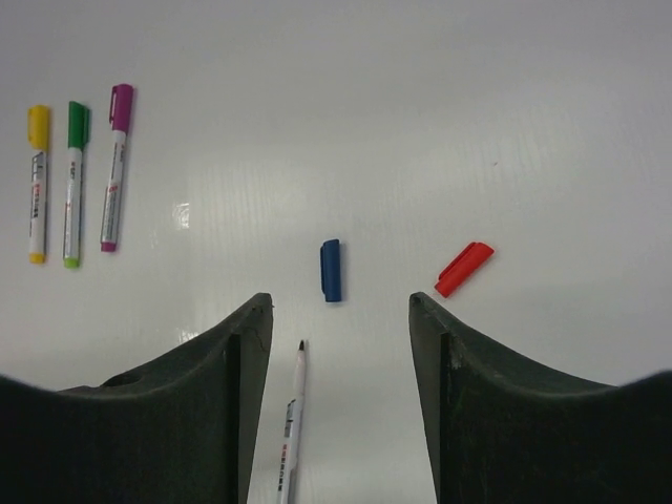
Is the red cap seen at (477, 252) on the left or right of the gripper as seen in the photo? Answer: My answer: right.
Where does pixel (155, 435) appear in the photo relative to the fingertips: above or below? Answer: In the photo, pixel (155, 435) is below the fingertips.
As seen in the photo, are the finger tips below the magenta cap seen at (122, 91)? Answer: Yes.
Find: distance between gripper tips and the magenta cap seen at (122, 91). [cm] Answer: approx 30.2 cm
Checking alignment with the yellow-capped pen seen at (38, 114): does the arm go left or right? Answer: Hmm, left.
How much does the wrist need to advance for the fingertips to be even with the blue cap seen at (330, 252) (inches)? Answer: Something like 3.7 in.
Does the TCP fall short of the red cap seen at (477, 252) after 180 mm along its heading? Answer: No
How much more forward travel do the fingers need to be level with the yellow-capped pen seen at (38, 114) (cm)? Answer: 24.0 cm ahead.
